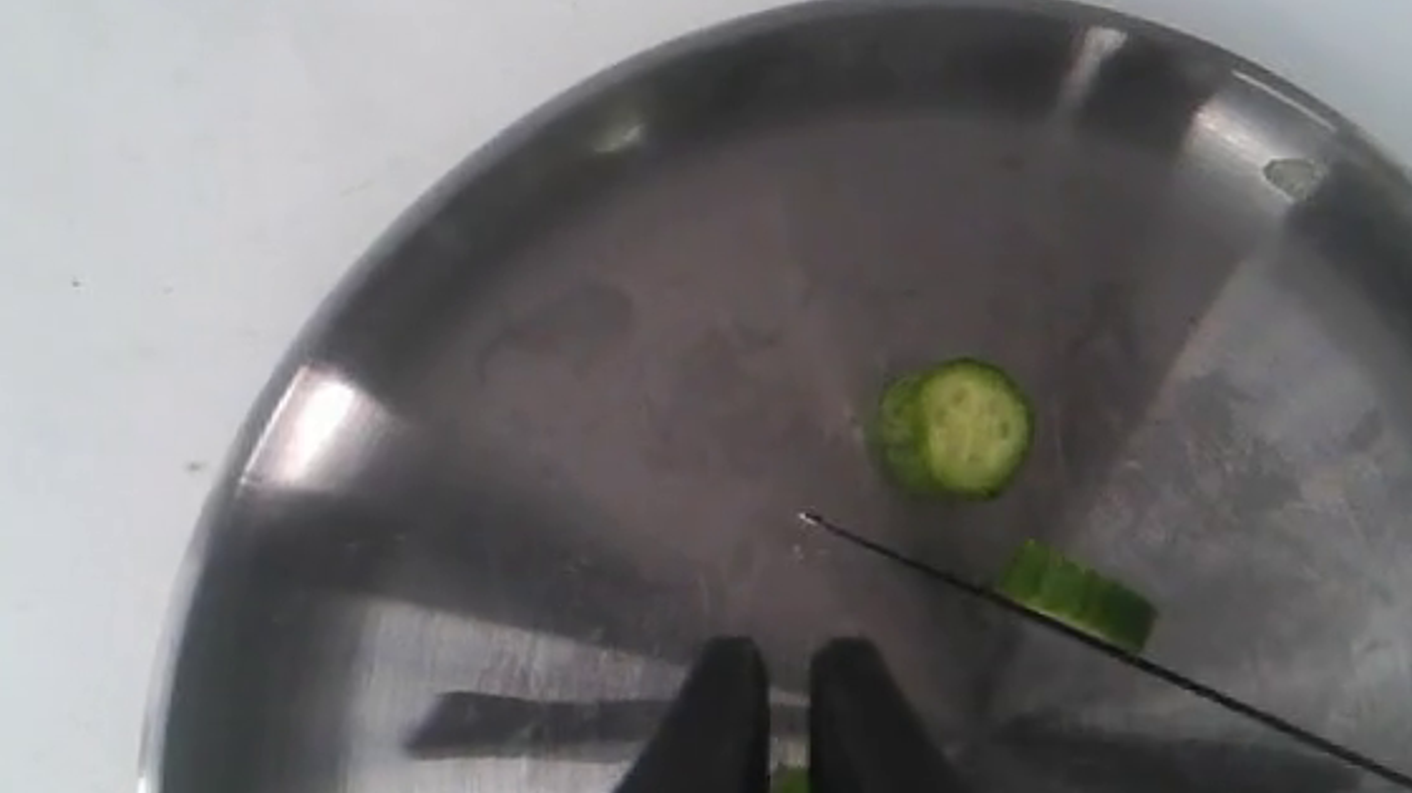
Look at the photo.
1. What does the flat slice at (955, 426) measure across, in inches? Answer in JSON.
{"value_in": 1.1}
2. need distance the knife at (1189, 683) to the tilted slice at (1081, 587)
Use inches. Answer in JSON.
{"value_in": 1.1}
